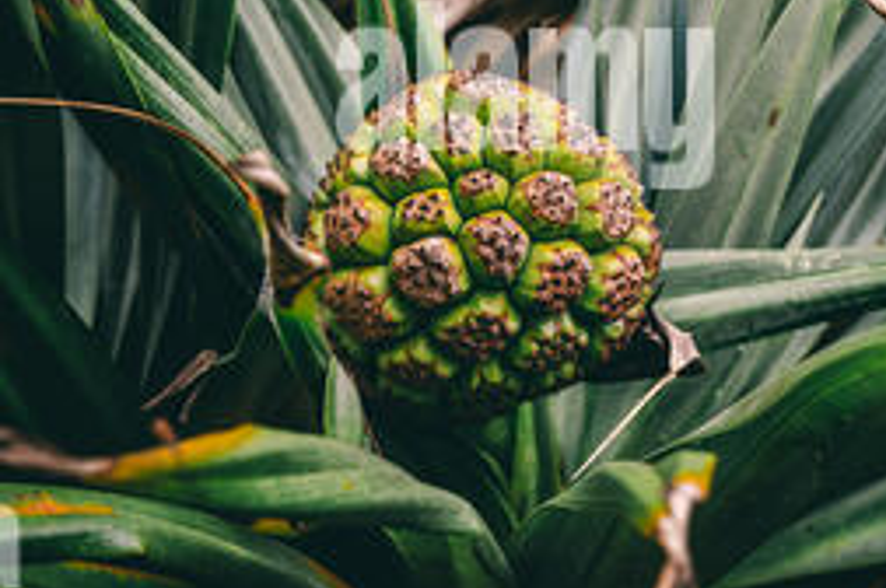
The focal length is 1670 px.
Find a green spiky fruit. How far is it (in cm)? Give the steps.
Position in the image: (481, 246)
Edge pixels: (309, 239), (660, 257)
Apparent size = sqrt((660 - 309)^2 + (257 - 239)^2) = 351 px
Real size: about 15.0 cm
Depth = focal length * real size / apparent size = 1670 * 15.0 / 351 = 71.4 cm
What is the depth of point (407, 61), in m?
0.854
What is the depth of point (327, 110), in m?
0.950
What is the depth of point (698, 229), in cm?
86.4
